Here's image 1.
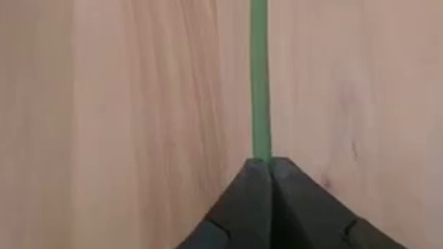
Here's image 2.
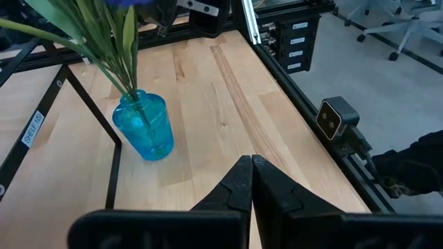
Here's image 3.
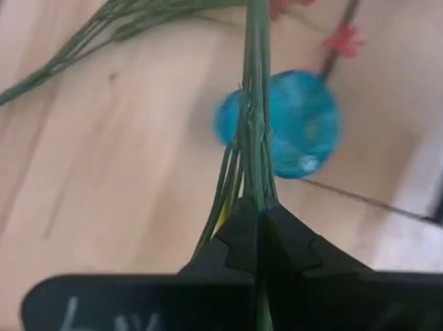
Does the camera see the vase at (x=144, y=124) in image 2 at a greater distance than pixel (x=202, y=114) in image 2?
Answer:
no
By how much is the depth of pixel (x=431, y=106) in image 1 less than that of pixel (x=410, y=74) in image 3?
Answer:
0.197 m
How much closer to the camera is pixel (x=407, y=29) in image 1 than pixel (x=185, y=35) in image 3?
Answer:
0.082 m
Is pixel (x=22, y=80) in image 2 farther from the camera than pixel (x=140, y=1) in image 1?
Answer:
yes
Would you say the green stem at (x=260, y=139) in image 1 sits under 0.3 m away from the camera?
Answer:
yes
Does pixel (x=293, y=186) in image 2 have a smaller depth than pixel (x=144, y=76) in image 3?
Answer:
yes
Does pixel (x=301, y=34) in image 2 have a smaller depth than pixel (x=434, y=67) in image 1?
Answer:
no
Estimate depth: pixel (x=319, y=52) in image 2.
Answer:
2.156 m
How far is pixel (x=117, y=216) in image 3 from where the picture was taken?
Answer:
0.229 m
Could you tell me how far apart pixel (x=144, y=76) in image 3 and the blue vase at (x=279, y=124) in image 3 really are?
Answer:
0.108 m
